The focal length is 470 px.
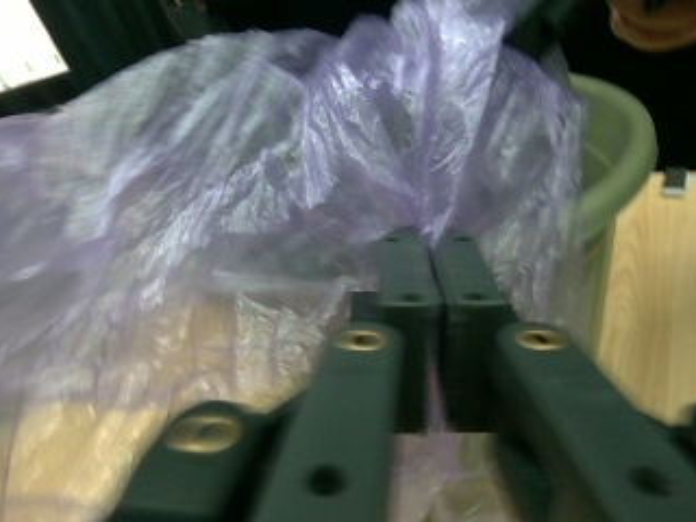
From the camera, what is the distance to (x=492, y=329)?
81 millimetres

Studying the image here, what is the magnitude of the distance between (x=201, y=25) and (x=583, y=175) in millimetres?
1418

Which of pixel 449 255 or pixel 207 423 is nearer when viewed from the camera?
pixel 207 423

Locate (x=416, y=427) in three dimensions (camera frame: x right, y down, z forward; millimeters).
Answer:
(12, 29, 82)

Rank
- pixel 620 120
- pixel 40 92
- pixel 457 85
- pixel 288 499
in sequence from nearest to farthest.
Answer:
pixel 288 499, pixel 457 85, pixel 620 120, pixel 40 92

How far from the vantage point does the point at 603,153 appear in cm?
21.2

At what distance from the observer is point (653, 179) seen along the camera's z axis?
48.0 cm

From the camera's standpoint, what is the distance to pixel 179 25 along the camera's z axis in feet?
4.617

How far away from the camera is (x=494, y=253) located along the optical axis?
0.127 metres

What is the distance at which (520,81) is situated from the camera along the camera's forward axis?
0.454 feet

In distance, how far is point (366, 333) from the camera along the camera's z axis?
3.02 inches

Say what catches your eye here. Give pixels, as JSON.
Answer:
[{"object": "film", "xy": [251, 164]}, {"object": "bin", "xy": [618, 140]}]

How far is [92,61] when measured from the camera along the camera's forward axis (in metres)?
2.112

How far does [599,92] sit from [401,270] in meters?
0.173

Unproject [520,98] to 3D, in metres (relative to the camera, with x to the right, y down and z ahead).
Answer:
(0.052, -0.049, 0.137)

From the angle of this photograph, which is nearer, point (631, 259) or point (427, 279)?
point (427, 279)

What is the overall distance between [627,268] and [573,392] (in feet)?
1.277
